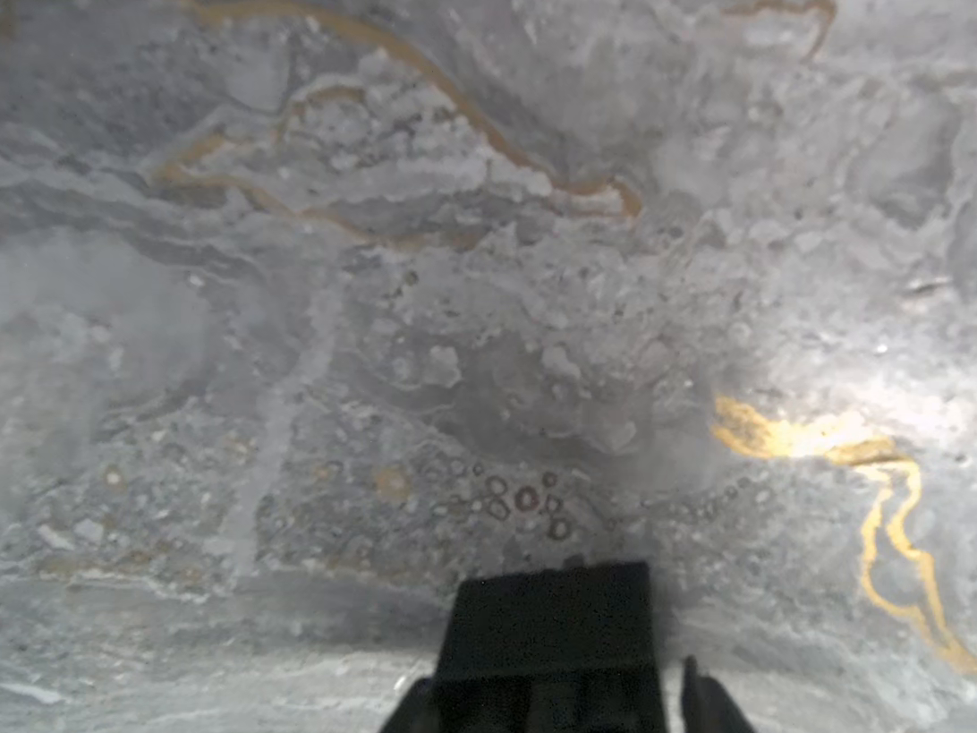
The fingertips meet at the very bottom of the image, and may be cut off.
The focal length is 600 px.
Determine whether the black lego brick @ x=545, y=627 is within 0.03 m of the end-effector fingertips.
yes
